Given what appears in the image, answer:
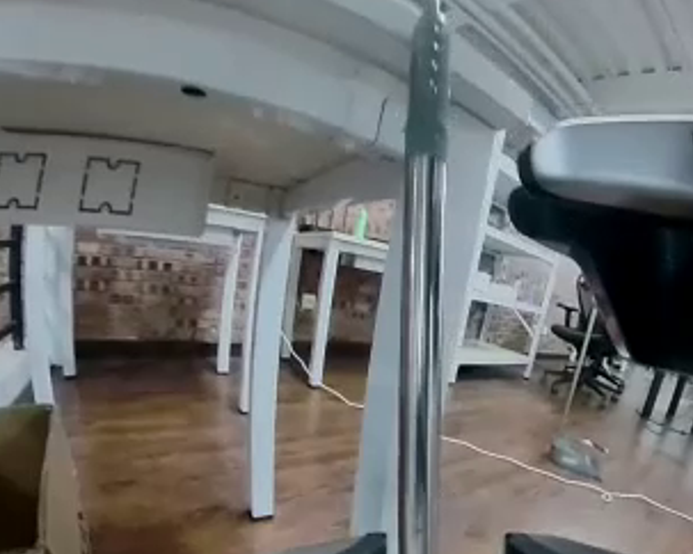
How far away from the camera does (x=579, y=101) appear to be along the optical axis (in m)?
2.589

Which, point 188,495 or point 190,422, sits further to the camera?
point 190,422

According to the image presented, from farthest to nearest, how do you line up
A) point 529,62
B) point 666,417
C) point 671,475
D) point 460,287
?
point 529,62
point 666,417
point 671,475
point 460,287

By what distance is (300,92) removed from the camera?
0.202 metres

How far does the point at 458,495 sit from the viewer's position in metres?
0.845

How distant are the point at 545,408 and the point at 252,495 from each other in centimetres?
174.7

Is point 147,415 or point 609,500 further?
point 147,415

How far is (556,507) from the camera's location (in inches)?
30.34

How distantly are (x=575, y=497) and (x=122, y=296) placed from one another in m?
2.171

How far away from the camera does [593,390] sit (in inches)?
88.96

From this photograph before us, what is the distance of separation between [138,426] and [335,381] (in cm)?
95.7

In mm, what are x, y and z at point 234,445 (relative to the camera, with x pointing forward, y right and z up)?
(1031, -382, -512)

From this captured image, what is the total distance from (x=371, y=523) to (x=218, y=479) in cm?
76.1

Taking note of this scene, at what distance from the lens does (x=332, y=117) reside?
0.697ft

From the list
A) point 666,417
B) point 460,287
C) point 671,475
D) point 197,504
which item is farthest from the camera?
point 666,417

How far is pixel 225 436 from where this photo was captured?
1.084 m

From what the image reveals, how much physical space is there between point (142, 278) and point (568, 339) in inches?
106.52

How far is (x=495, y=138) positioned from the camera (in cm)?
25.6

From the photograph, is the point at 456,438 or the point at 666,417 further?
the point at 666,417

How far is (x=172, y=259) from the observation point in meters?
1.809

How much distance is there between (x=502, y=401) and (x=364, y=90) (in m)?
1.944

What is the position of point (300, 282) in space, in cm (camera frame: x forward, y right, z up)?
(208.9, -26.6, -3.0)

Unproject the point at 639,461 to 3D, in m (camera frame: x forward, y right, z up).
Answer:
(1.054, 1.336, -0.792)
